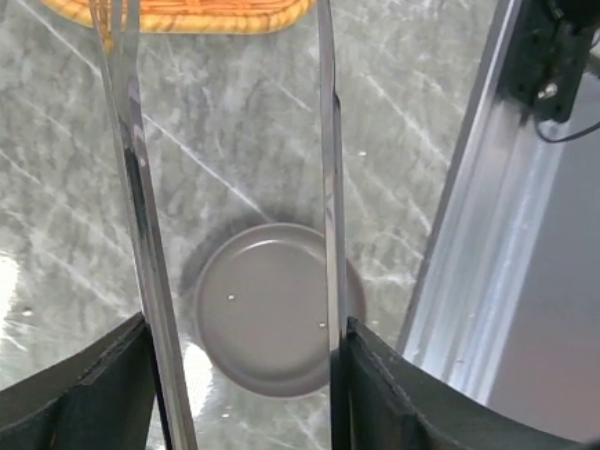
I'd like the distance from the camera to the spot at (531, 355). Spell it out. Forty-five centimetres.
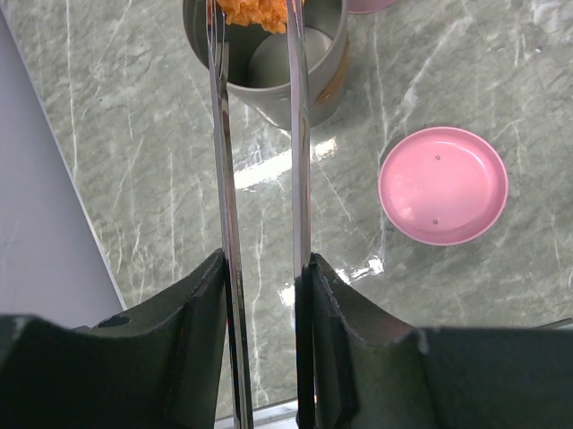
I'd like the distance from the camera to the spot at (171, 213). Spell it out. Forty-one centimetres.
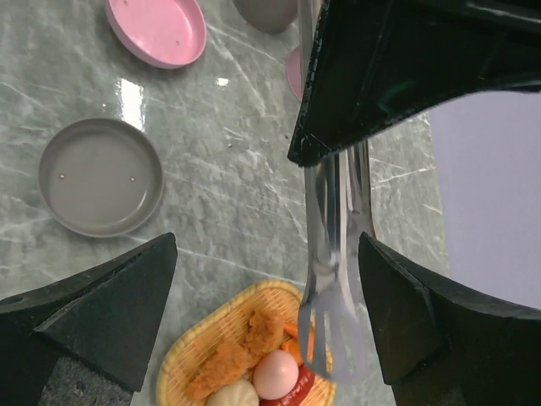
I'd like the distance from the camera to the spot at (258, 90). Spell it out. Forty-five centimetres.
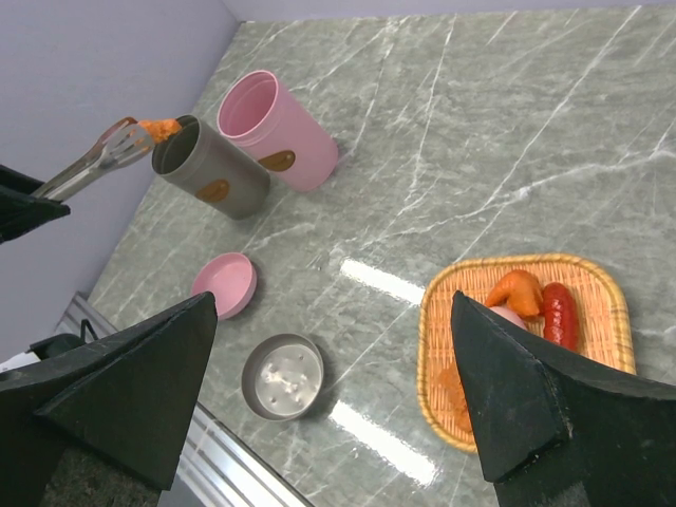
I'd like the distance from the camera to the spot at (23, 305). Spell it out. Eighty-one centimetres.
